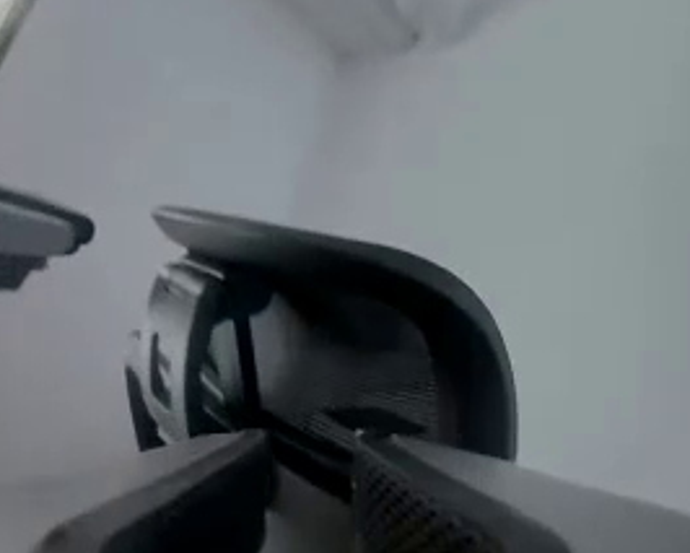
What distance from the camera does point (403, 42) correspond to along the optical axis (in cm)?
126.1

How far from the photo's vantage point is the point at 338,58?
1404 millimetres

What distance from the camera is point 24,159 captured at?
695 millimetres

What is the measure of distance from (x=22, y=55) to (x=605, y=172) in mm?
1477

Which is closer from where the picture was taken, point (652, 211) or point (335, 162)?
point (652, 211)

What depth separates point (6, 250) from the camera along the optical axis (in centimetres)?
20.8

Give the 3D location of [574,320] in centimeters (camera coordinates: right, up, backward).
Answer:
(57.3, -11.9, -92.1)

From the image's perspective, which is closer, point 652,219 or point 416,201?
point 652,219

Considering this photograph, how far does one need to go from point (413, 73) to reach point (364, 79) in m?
0.19

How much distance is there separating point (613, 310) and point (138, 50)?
4.507 feet

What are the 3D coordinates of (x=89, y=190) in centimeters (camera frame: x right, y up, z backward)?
(-62.2, 19.7, -82.5)

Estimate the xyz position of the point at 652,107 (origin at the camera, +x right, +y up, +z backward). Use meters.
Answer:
(0.855, 0.435, -0.870)

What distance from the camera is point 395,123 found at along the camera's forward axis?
48.94 inches

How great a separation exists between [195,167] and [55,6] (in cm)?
56.1

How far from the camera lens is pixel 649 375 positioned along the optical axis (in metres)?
0.80

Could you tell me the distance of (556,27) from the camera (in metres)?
1.03

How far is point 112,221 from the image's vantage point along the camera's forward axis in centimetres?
88.3

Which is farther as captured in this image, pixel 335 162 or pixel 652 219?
pixel 335 162

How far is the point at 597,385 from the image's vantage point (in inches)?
33.86

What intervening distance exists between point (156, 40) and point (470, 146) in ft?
3.13

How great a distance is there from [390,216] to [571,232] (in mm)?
521
